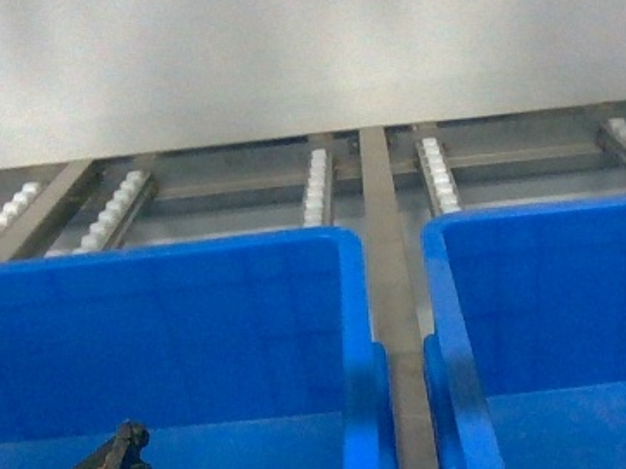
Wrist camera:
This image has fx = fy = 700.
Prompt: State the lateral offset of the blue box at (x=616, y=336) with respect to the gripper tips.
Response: 16.9cm to the right

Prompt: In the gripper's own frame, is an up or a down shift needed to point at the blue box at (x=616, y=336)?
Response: Down

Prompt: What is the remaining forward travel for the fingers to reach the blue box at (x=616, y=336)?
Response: Approximately 35.8cm

